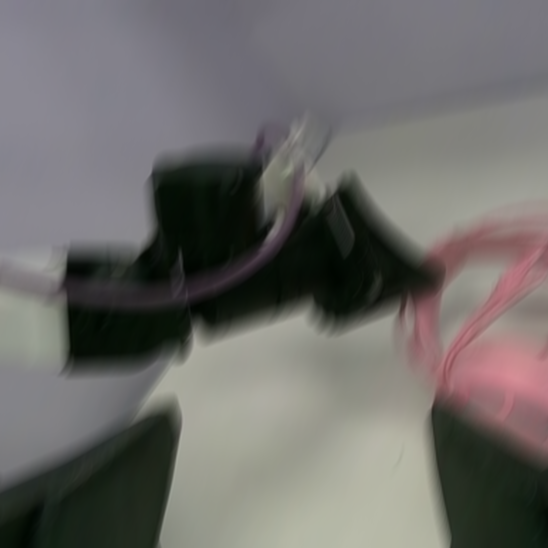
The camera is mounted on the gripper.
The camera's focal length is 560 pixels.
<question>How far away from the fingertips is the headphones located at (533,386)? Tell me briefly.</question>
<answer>Around 23.7 cm, I'd say.</answer>
